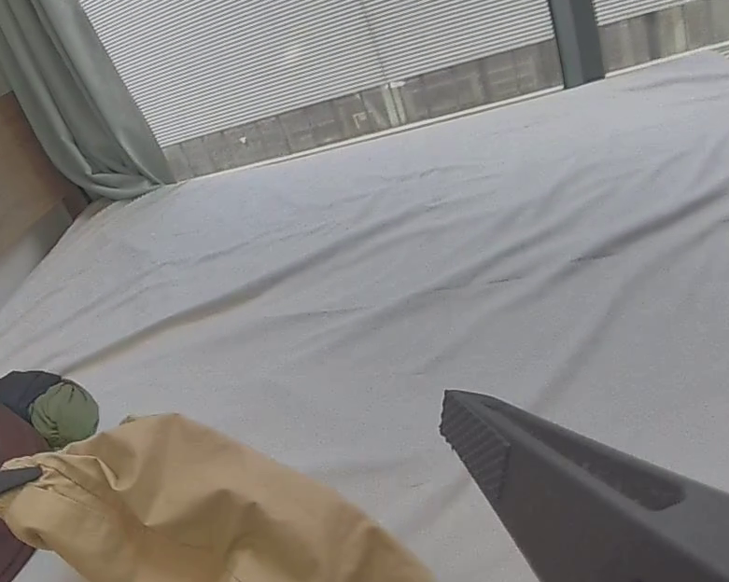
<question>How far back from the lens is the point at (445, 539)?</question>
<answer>Somewhere near 479 millimetres.</answer>
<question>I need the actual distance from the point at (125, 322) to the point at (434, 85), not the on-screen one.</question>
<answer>1048 millimetres or so.</answer>
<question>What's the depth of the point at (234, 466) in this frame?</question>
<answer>Its depth is about 458 millimetres.</answer>
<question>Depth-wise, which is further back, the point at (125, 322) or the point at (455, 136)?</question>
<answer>The farther one is the point at (455, 136).</answer>
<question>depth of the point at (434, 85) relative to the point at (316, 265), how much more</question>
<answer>Depth difference is 453 millimetres.</answer>
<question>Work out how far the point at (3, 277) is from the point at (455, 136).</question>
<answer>approx 1300 millimetres</answer>
